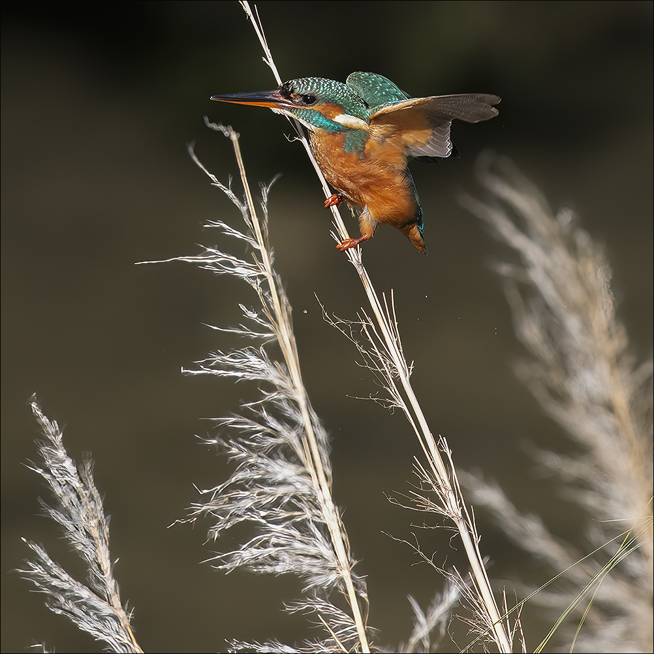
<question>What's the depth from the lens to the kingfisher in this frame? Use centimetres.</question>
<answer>roughly 46 centimetres</answer>
